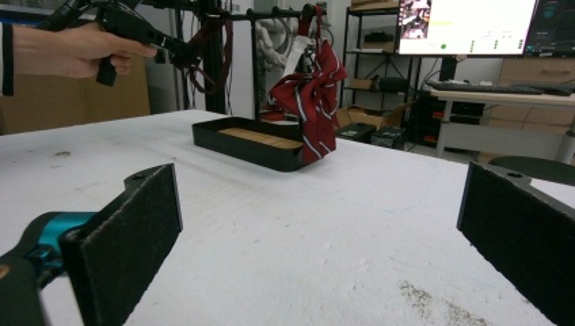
1. What is the depth value of the spot at pixel [486, 91]? Tell me briefly.
Along the camera's viewing axis, the spot at pixel [486, 91] is 131 centimetres out.
2. What is the depth value of the spot at pixel [256, 166]? Tell me briefly.
Along the camera's viewing axis, the spot at pixel [256, 166] is 38 centimetres out.
3. What is the depth value of the spot at pixel [189, 258]? Tell me briefly.
Along the camera's viewing axis, the spot at pixel [189, 258] is 20 centimetres out.
4. What is the depth value of the spot at pixel [480, 284]? Tell me briefly.
Along the camera's viewing axis, the spot at pixel [480, 284] is 19 centimetres out.
